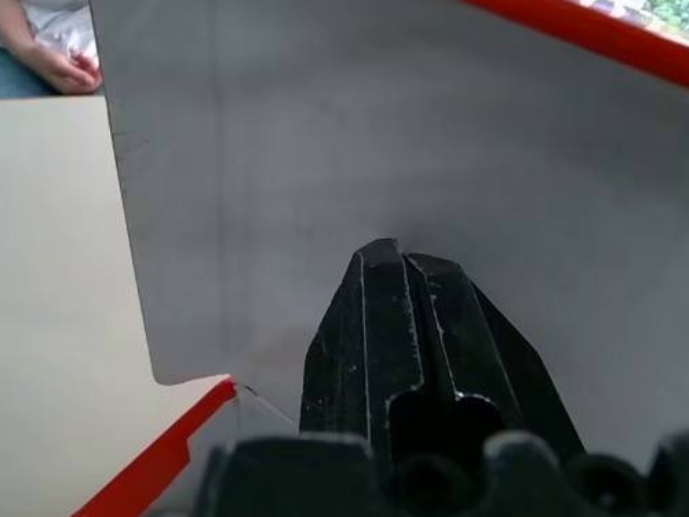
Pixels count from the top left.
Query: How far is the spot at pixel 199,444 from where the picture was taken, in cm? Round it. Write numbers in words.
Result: Seventeen centimetres
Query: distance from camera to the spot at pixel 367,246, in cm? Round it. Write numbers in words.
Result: Ten centimetres
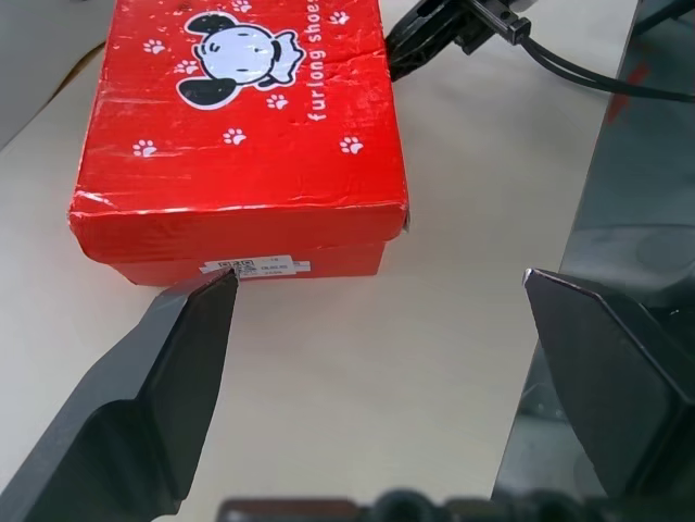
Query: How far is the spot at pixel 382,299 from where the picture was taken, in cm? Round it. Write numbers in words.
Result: Twenty-five centimetres
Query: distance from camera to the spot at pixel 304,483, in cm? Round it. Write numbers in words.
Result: Twenty-one centimetres
